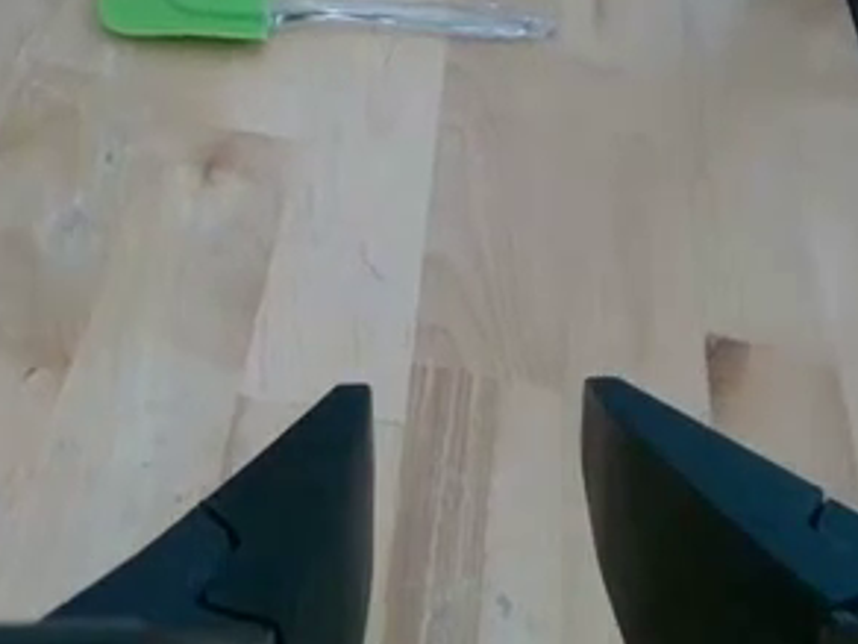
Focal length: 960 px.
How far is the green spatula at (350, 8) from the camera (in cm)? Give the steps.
True size: about 15.1 cm
Edges: (98, 8), (489, 8)
Size in pixels = 489 - 98 = 391 px
Depth = focal length * true size / size in pixels = 960 * 15.1 / 391 = 37.1 cm
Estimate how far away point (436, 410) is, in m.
0.273
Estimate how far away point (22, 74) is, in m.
0.319
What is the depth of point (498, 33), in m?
0.377
